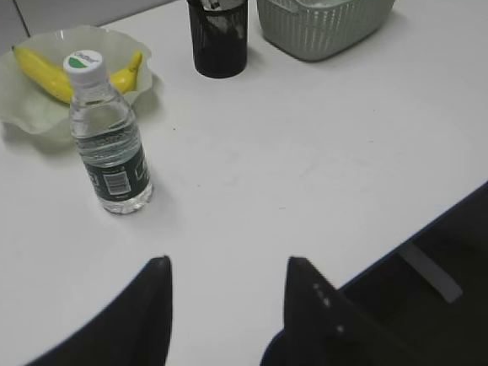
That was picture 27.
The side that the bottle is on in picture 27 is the left.
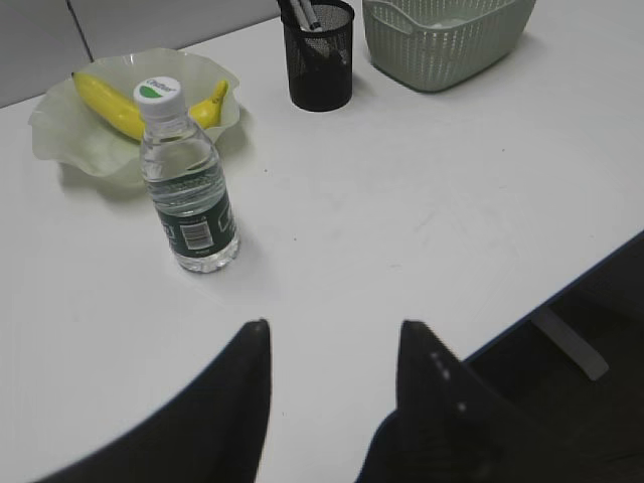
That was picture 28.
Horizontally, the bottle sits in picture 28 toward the left.
